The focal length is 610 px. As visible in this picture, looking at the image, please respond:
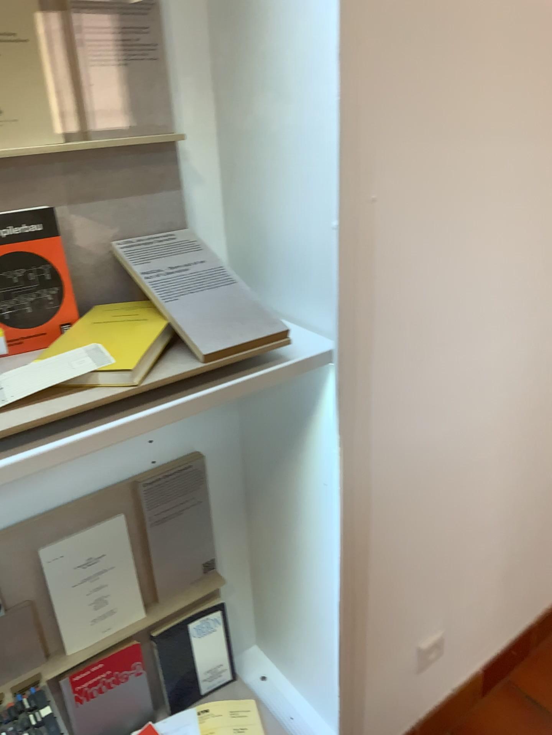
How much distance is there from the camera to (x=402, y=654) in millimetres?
1295

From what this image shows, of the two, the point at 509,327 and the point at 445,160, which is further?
the point at 509,327

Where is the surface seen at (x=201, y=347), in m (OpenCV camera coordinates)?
(-0.10, -0.02, 0.85)

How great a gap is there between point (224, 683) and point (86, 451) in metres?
1.02

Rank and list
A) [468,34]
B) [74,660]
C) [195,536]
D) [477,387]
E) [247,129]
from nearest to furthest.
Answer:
1. [468,34]
2. [247,129]
3. [477,387]
4. [74,660]
5. [195,536]

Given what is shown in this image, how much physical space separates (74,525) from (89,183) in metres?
0.64

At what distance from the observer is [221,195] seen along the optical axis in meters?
1.13

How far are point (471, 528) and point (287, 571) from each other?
1.37 feet

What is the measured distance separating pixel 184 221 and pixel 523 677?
154 cm

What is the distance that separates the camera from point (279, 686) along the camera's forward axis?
1478mm

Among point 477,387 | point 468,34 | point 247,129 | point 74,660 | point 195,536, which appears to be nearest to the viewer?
point 468,34

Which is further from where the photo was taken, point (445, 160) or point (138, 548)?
point (138, 548)

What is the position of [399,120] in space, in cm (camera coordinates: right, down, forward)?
(18, -34, 86)

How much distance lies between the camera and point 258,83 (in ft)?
3.21

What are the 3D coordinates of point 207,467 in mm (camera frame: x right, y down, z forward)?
(-148, 237, 1336)

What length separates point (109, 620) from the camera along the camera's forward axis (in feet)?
4.17

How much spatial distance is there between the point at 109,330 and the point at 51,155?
0.92 ft

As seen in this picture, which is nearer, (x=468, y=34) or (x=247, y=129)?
(x=468, y=34)

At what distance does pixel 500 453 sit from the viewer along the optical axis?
4.36ft

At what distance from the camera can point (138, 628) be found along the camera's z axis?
1300mm

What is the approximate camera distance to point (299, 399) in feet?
3.73

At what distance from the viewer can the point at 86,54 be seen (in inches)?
36.1

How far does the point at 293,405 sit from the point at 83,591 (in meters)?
0.56
